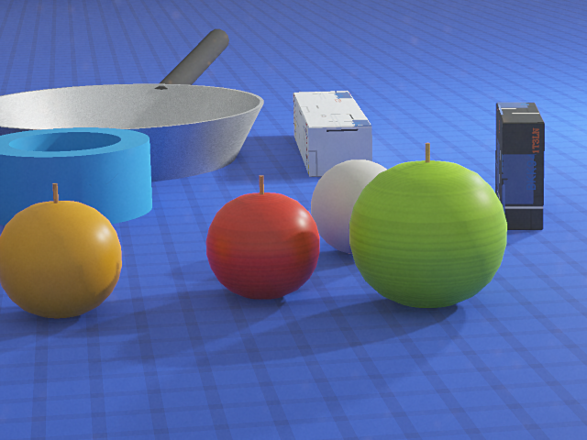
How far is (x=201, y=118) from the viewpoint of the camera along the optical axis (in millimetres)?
1313

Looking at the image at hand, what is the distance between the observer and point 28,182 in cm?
100.5

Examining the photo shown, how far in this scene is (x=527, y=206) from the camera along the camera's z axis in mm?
976

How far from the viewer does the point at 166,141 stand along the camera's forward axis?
1.13m

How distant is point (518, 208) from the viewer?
977 millimetres

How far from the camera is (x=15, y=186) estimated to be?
1010 millimetres

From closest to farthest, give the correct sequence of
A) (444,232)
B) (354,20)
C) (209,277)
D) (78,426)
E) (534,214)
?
(78,426), (444,232), (209,277), (534,214), (354,20)

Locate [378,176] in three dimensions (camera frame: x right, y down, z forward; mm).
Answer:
(44, -23, 807)

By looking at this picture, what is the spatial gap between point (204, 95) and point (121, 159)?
0.31 meters

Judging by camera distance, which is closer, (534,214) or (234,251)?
(234,251)

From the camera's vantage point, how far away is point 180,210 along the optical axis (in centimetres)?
105.7

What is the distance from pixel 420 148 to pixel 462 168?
1.531 ft

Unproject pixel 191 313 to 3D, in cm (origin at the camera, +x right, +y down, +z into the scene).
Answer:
(-5.4, 4.9, 81.2)

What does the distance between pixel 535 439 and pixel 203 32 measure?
1607mm

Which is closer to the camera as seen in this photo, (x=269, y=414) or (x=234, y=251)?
(x=269, y=414)

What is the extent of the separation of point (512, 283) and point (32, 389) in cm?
29.0

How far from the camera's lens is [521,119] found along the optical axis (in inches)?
38.38
